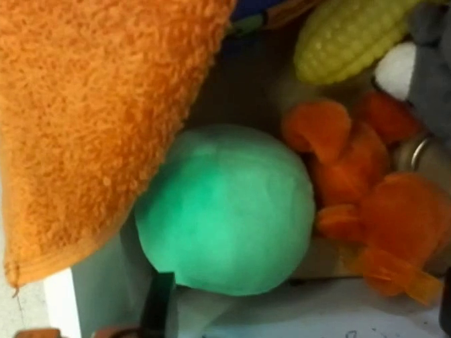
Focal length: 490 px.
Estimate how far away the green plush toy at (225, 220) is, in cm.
17.9
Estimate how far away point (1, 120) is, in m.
0.14
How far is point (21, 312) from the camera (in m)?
0.85
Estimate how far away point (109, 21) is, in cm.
12.3
